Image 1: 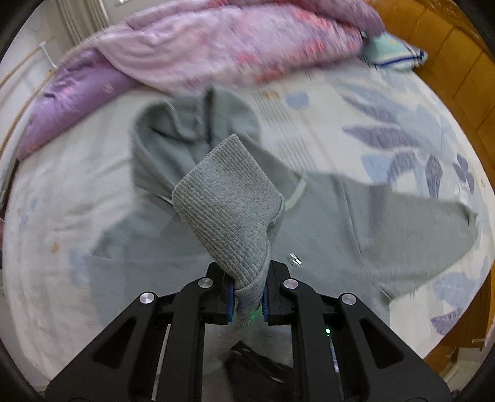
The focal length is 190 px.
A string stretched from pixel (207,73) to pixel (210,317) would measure forty-eight centimetres.
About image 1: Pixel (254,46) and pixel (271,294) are fifty-three centimetres apart.
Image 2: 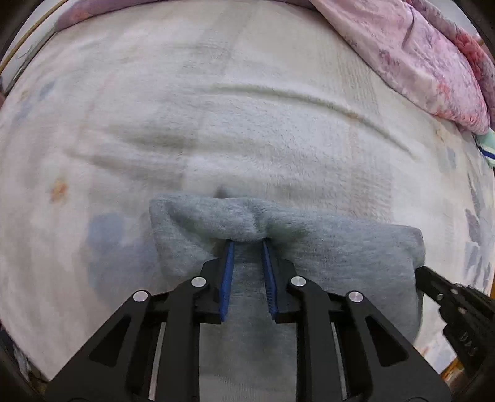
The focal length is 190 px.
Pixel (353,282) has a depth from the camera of twelve centimetres.
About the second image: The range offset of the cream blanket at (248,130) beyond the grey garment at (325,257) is five centimetres.
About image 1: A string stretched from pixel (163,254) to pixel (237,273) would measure twenty-one centimetres.
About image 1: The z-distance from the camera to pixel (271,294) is eight centimetres.
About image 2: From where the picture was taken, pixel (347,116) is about nineteen centimetres away.
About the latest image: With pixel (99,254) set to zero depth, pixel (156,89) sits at three centimetres.
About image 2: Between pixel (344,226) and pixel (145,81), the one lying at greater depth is pixel (145,81).
